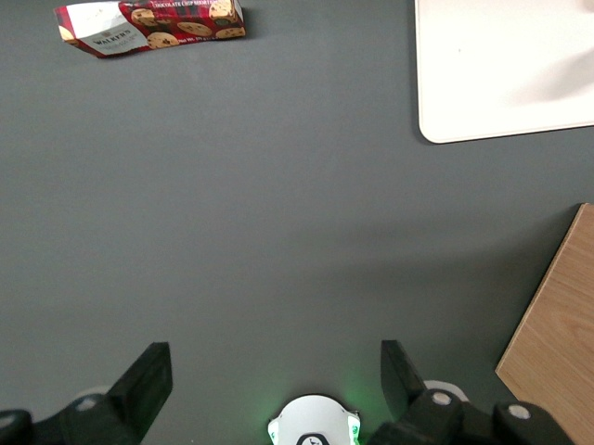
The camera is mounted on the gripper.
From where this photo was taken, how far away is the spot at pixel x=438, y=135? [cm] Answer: Around 57.3 centimetres.
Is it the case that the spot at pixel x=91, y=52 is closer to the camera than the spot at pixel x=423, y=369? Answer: yes
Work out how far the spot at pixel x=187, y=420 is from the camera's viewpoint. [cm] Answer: I'd estimate 73.4 centimetres.
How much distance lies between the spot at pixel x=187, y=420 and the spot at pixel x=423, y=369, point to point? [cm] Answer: approx 48.7 centimetres
